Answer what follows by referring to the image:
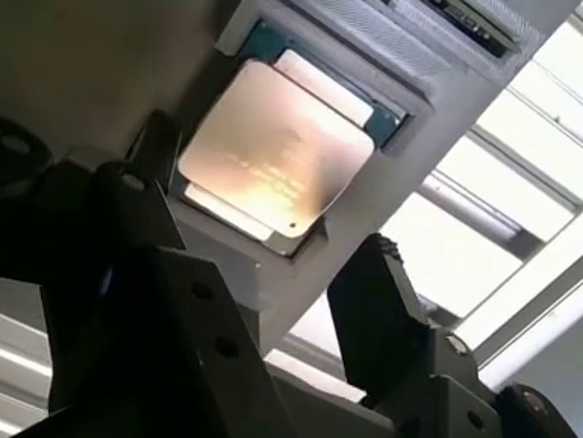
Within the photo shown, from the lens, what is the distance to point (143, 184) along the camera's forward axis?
111 millimetres

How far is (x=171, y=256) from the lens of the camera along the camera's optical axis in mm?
90

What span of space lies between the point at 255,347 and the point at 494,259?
0.488 feet

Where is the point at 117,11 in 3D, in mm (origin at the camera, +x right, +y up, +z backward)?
(-44, 53, -149)

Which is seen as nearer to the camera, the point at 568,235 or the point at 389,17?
the point at 389,17

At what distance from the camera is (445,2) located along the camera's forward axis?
0.130 metres

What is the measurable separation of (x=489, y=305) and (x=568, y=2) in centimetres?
10.7

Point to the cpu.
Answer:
[277,153]

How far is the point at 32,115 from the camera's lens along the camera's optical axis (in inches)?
6.34

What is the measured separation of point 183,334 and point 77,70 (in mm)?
106

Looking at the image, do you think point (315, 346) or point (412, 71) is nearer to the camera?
point (412, 71)

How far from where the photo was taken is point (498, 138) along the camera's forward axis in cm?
18.5

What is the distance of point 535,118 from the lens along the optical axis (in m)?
0.183

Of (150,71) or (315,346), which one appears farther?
(315,346)

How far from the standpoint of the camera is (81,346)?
0.093 metres

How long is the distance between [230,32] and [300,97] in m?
0.023

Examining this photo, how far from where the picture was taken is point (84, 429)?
0.221 ft

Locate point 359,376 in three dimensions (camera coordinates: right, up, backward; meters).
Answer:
(0.015, -0.034, -0.131)
